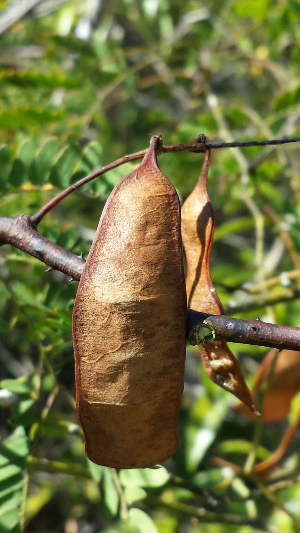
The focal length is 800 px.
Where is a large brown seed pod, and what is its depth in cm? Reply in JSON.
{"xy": [131, 323], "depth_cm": 17.6}
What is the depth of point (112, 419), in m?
0.182
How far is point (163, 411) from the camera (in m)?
0.183
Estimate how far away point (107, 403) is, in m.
0.181
